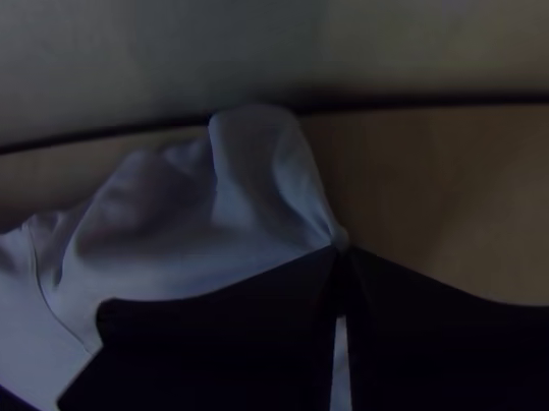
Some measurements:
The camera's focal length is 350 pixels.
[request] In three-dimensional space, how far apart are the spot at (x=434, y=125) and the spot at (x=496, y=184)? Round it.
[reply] Around 5 cm.
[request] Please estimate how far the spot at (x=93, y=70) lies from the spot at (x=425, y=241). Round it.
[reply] Around 22 cm.
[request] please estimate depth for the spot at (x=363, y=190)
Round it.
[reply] Around 18 cm.
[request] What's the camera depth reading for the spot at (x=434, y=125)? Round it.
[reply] Around 18 cm.
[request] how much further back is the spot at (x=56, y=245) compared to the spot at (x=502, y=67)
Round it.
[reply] Around 3 cm.
